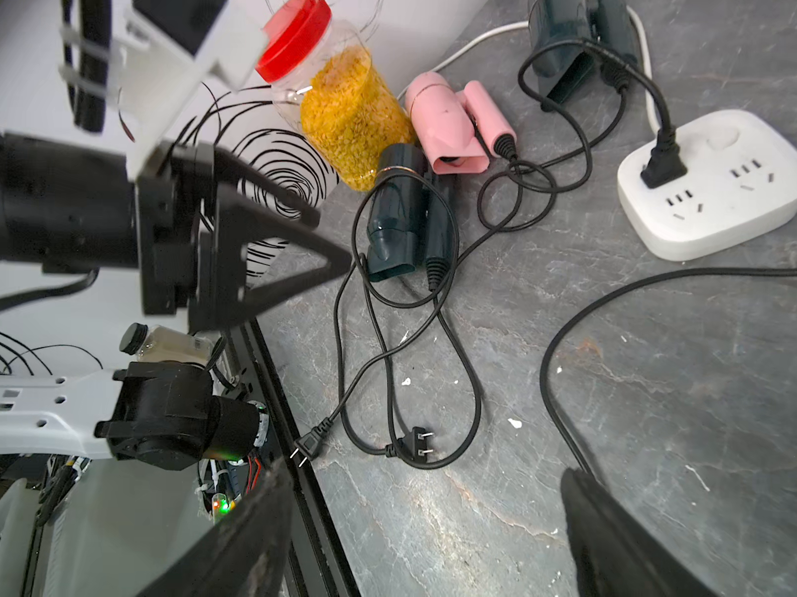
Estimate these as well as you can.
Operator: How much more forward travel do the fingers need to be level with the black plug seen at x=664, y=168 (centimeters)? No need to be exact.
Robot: 21 centimeters or so.
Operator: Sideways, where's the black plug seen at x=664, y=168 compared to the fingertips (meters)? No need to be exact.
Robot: Roughly 0.18 meters to the right.
